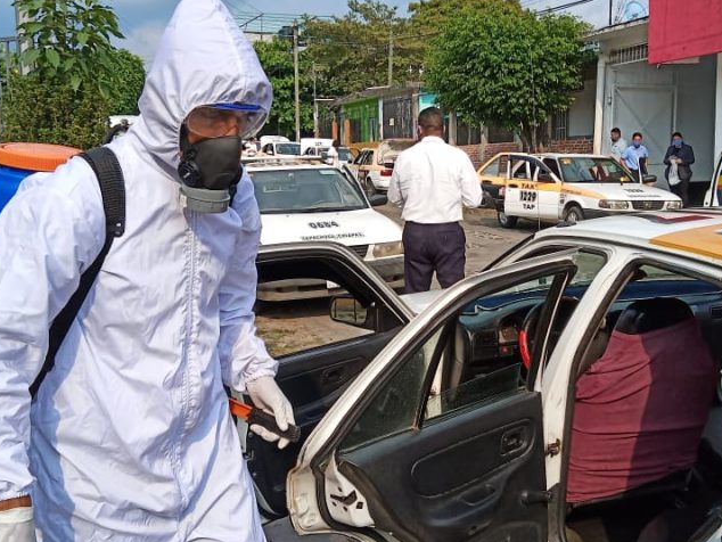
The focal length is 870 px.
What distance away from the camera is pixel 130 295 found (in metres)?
1.96

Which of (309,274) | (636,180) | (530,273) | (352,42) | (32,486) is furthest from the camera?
(352,42)

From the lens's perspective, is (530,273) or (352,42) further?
(352,42)

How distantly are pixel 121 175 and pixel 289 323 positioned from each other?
663 cm

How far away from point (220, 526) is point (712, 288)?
2709mm

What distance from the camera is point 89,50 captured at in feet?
18.0

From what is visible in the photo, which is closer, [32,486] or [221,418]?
[32,486]

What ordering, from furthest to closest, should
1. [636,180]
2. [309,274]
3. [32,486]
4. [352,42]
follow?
[352,42] → [636,180] → [309,274] → [32,486]

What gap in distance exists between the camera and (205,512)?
2146 mm

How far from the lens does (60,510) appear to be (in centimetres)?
199

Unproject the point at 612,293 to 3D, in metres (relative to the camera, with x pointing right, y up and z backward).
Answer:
(0.79, -0.07, -2.72)

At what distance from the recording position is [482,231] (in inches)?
661

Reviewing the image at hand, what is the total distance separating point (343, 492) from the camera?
8.27 ft

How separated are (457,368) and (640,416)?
29.7 inches

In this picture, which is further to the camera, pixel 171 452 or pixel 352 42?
pixel 352 42

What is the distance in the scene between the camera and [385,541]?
2585 mm

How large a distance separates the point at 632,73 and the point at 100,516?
72.5ft

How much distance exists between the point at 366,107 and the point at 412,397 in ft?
141

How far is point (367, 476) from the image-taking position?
2.47 metres

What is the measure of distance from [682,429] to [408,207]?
3739mm

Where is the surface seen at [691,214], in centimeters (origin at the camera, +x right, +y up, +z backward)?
(115, 20, -301)

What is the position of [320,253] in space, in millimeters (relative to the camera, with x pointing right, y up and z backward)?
(-165, 72, -3563)

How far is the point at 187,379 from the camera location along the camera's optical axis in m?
2.07
